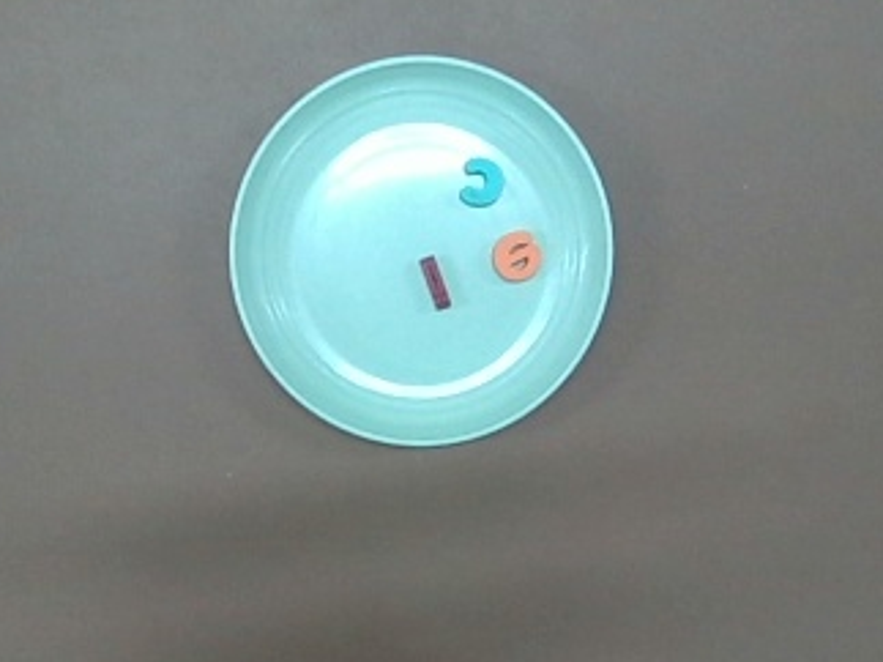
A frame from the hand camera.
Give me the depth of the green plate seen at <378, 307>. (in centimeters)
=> about 57.0 centimeters
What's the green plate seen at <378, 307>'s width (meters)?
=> about 0.197 meters
